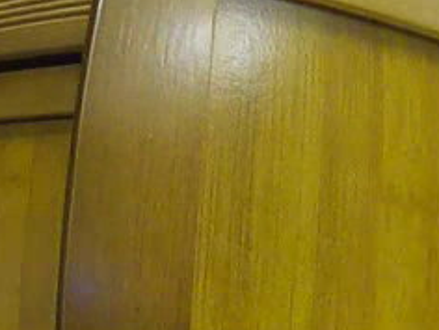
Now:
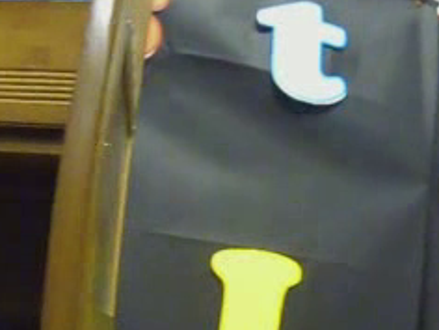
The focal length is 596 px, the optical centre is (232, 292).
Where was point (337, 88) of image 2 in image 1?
out of view
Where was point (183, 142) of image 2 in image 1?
out of view
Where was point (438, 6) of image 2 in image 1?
out of view
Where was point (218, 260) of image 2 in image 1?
out of view
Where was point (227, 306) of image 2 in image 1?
out of view
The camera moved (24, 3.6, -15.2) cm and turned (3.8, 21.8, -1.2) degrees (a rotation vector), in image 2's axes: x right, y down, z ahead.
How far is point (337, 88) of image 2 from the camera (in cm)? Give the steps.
Same point in image 1: out of view, so can't triangulate
Depth by eye ≈ 115.1 cm
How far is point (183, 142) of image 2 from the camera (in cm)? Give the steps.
Same point in image 1: out of view, so can't triangulate
Depth by eye ≈ 108.0 cm
